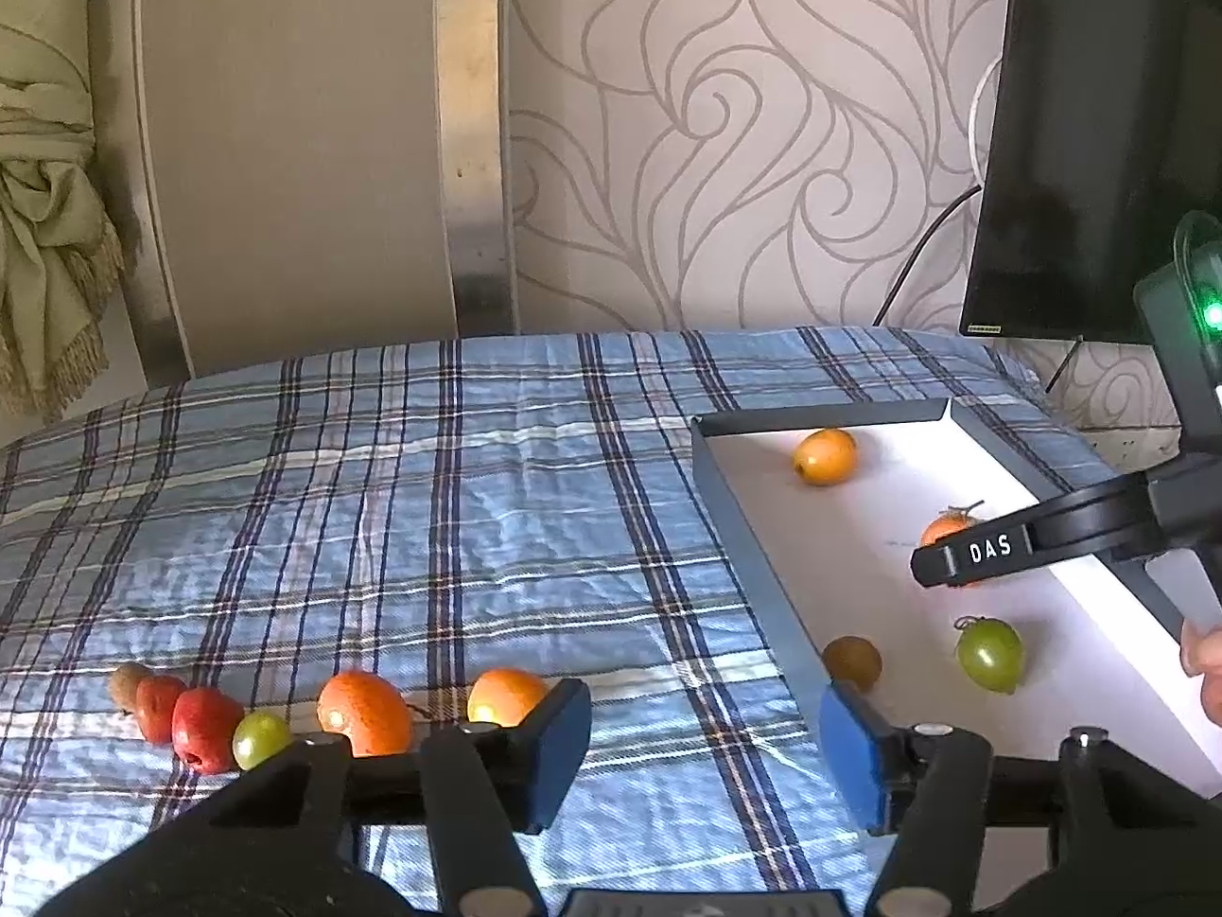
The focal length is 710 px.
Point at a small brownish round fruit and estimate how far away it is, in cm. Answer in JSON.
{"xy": [852, 661], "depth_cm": 27.1}
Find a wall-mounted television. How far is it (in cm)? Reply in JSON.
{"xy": [1162, 83], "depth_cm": 53.3}
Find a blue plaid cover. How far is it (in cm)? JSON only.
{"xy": [427, 515], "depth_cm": 37.2}
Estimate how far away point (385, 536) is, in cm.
35.7
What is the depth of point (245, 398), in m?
0.44
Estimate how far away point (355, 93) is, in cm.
44.7
